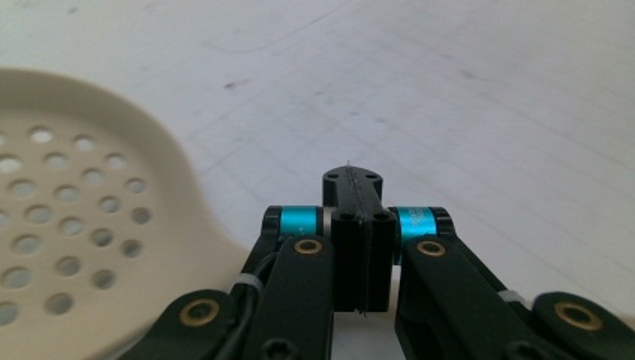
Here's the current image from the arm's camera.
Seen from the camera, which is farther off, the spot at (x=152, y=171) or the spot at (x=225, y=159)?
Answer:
The spot at (x=225, y=159).
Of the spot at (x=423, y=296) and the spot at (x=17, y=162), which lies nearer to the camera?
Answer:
The spot at (x=423, y=296).
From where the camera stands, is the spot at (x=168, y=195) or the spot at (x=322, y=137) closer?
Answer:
The spot at (x=168, y=195).
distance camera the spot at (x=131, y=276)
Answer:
Around 98 millimeters.
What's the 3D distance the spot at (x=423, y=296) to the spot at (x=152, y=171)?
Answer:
Around 102 millimeters.
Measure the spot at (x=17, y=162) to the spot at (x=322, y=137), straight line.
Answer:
Around 119 millimeters.
